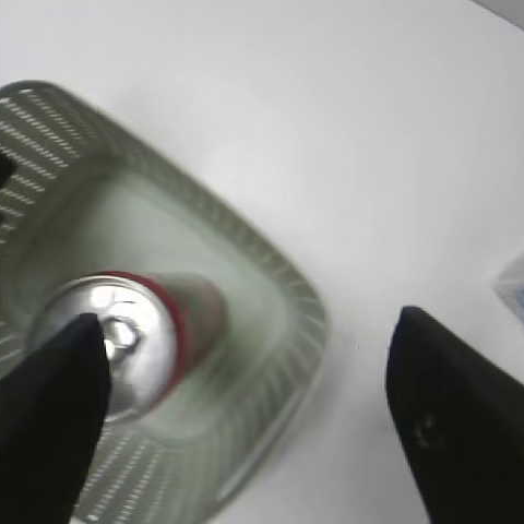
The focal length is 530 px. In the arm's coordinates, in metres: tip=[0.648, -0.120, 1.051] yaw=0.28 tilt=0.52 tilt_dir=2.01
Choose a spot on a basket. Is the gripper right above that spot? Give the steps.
Basket: pixel (265, 317)
Where the gripper would land: (277, 309)
Error right in the picture ≈ -0.009 m
Error up in the picture ≈ -0.005 m
Picture right, in the arm's axes = (cos(yaw), sin(yaw)) = (cos(0.28), sin(0.28)) = (0.961, 0.276)
Picture up, in the arm's axes = (-sin(yaw), cos(yaw)) = (-0.276, 0.961)
Move = error right × picture right + error up × picture up = -0.009 × (0.961, 0.276) + (-0.005) × (-0.276, 0.961) = (-0.007, -0.007) m
New position = tip + move = (0.648, -0.120) + (-0.007, -0.007) = (0.641, -0.127) m
Length of the move = √((-0.007)² + (-0.007)²) = 0.010 m
Lined up (within 0.02 m)? 0.010 < 0.02, so yes
